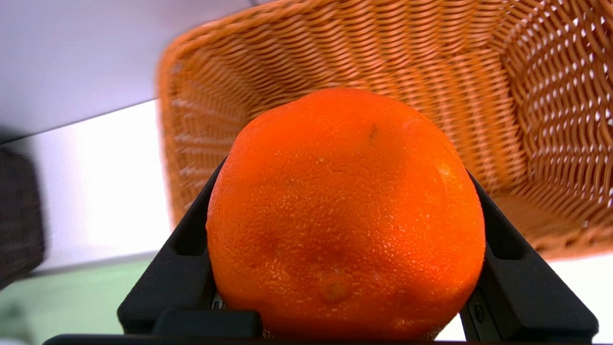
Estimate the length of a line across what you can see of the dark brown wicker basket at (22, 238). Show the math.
Real size ≈ 12.8 cm
Edges: (22, 156), (22, 276)
Size in the image = 276 - 156 = 120 px
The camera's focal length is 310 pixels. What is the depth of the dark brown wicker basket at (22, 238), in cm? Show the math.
Depth = focal length × real size / size in the image = 310 × 12.8 / 120 = 33.1 cm
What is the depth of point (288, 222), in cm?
6.6
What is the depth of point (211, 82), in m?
0.254
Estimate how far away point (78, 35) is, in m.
0.231
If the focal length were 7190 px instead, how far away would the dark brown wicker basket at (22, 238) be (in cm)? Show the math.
Depth = focal length × real size / size in the image = 7190 × 12.8 / 120 = 766.9 cm
